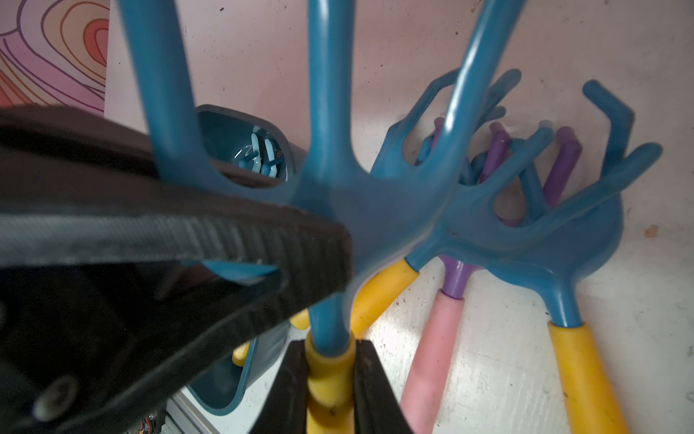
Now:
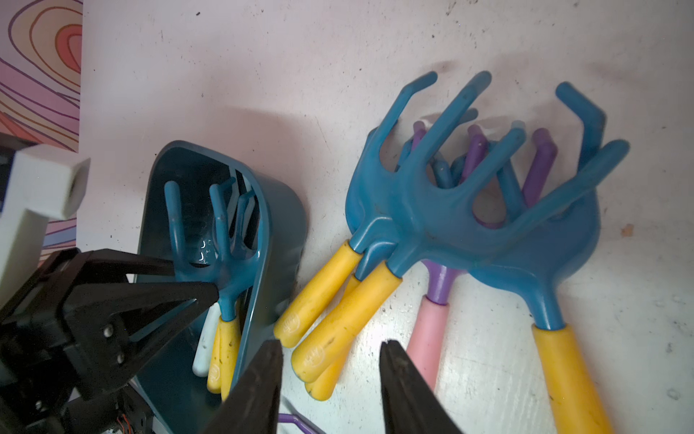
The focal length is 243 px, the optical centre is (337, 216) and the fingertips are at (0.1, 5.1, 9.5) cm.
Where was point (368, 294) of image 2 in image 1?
[384, 285]
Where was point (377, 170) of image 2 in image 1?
[399, 164]
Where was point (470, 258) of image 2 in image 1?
[489, 255]
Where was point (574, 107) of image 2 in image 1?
[602, 105]
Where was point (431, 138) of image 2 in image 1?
[455, 134]
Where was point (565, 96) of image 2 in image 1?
[593, 95]
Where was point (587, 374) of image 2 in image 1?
[603, 373]
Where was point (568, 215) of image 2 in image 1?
[590, 215]
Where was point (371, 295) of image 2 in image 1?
[387, 287]
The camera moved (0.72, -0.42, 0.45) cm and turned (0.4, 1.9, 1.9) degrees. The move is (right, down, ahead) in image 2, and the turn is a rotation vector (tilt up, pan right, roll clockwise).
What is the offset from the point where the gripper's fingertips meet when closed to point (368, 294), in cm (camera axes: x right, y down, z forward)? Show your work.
Same point in image 1: (384, 285)
Lens distortion: small
With the camera's turn undone = (384, 285) rotated by (-0.4, -1.9, -1.9) degrees = (378, 285)
Parallax in x = 378 - 368 = 10 px
Pixels from centre = 378 - 337 = 41 px
Depth = (focal length * move right - pixels from centre * move ahead) / parallax = (243 * 0.72 - 41 * 0.45) / 10 = (174.96 - 18.45) / 10 = 156.51 / 10 = 15.7 cm
Right of the camera ≈ 2.0 cm
Down from the camera ≈ 4.7 cm
Offset = (right, down, depth) - fingertips = (2.0, 4.7, 15.7) - (0.1, 5.1, 9.5) = (1.9, -0.4, 6.2) cm
Between the fingers? no
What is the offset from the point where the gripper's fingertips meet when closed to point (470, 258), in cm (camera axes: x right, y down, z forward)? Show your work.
Same point in image 1: (489, 255)
Lens distortion: small
With the camera's turn undone = (489, 255) rotated by (-0.4, -1.9, -1.9) degrees = (479, 251)
Parallax in x = 479 - 470 = 9 px, too small to triangulate
Depth by eye ≈ 13.3 cm
Right of the camera = (x - centre x) * depth / focal length = (470 - 337) * 13.3 / 243 = 7.3 cm
Down from the camera = (y - centre y) * depth / focal length = (258 - 216) * 13.3 / 243 = 2.3 cm
Offset = (right, down, depth) - fingertips = (7.3, 2.3, 13.3) - (0.1, 5.1, 9.5) = (7.2, -2.8, 3.8) cm
Between the fingers? no
